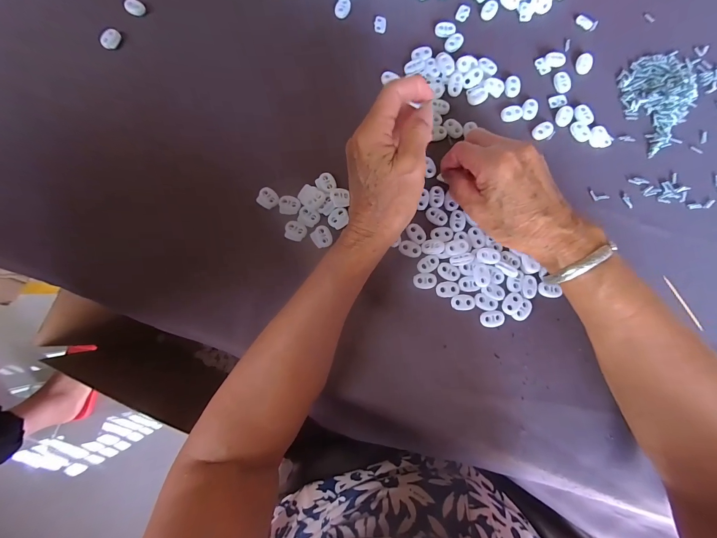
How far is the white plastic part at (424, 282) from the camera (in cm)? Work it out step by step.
Endpoints: (412, 280), (437, 280)
True size ≈ 2.4 cm
Apparent size = 437 − 412 = 25 px
Focal length ≈ 300 px
Depth = focal length × true size / apparent size = 300 × 2.4 / 25 = 28.8 cm
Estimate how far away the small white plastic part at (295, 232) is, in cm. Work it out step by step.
Endpoints: (285, 231), (307, 231)
True size ≈ 2.2 cm
Apparent size = 307 − 285 = 22 px
Depth = focal length × true size / apparent size = 300 × 2.2 / 22 = 30.0 cm
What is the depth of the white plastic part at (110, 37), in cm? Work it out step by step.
Endpoints: (99, 39), (122, 39)
True size ≈ 2.6 cm
Apparent size = 122 − 99 = 23 px
Depth = focal length × true size / apparent size = 300 × 2.6 / 23 = 33.9 cm
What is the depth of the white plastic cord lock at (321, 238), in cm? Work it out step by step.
Endpoints: (315, 227), (328, 247)
True size ≈ 2.3 cm
Apparent size = √((328 − 315)² + (247 − 227)²) = 24 px
Depth = focal length × true size / apparent size = 300 × 2.3 / 24 = 28.8 cm
